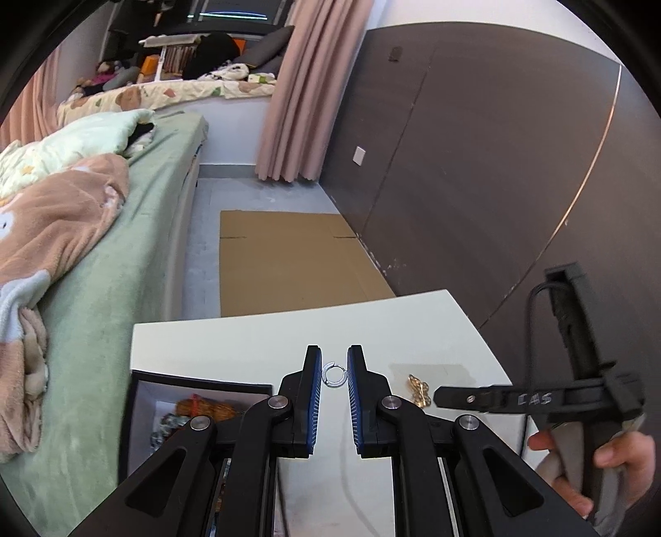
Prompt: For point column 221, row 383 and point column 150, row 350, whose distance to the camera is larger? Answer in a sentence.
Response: It's point column 150, row 350.

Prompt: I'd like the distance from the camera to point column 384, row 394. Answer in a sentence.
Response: It's about 8.5 cm away.

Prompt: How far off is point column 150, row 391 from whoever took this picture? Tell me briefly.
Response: Roughly 14.6 cm from the viewpoint.

